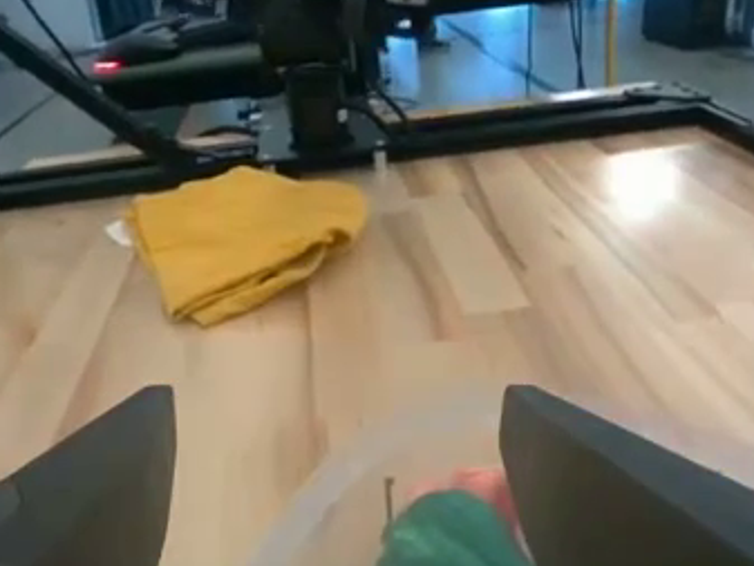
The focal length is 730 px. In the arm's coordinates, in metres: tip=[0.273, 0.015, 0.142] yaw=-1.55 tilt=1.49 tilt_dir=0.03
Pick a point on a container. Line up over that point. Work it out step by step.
Container: at (314, 560)
Where the gripper would land: below the image
Error right in the image ≈ -0.021 m
Error up in the image ≈ 0.124 m
Image right, in the arm's axes = (cos(yaw), sin(yaw)) = (cos(-1.55), sin(-1.55)) = (0.021, -1.000)
Image up, in the arm's axes = (-sin(yaw), cos(yaw)) = (1.000, 0.021)
Move = error right × image right + error up × image up = -0.021 × (0.021, -1.000) + 0.124 × (1.000, 0.021) = (0.124, 0.024) m
Target = tip + move = (0.273, 0.015) + (0.124, 0.024) = (0.397, 0.039) m
Length of the move = √(0.124² + 0.024²) = 0.126 m
Lined up before the move (within 0.02 m)? 0.126 ≥ 0.02, so no
